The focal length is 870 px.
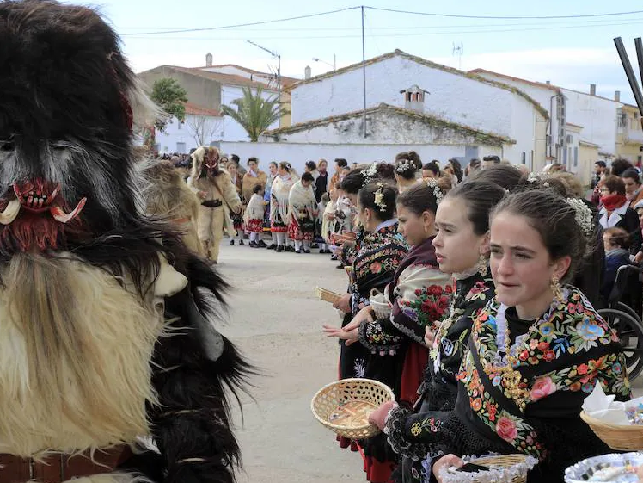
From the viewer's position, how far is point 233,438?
2.54 metres

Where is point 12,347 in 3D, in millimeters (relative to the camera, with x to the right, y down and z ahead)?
(-781, 269, 2299)

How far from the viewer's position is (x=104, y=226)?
2.46m

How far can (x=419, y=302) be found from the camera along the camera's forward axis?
4290 mm

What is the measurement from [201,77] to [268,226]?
125 feet

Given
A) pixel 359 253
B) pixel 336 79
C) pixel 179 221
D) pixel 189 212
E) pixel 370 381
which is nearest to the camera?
pixel 179 221

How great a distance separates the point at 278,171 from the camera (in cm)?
1916

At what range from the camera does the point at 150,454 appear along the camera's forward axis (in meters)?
2.53

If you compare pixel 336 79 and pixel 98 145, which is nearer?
pixel 98 145

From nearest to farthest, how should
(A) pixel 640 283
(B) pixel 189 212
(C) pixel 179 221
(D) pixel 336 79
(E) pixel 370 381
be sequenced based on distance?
(C) pixel 179 221
(E) pixel 370 381
(A) pixel 640 283
(B) pixel 189 212
(D) pixel 336 79

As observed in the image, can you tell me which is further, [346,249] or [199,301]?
[346,249]

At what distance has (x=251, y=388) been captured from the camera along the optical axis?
731 centimetres

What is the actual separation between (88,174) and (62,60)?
0.99 feet

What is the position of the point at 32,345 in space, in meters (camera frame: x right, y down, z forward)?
(-0.73, 0.26, 2.30)

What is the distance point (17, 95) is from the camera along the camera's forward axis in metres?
2.33

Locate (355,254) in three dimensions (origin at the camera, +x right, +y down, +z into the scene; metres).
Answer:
(0.22, 0.08, 5.58)

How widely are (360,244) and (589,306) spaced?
326cm

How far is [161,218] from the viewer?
2638mm

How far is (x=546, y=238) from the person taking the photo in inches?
97.7

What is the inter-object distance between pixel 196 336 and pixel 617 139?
74.2 metres

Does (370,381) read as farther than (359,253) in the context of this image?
No

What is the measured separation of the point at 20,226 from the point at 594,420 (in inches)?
59.4

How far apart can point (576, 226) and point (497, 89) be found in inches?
1491
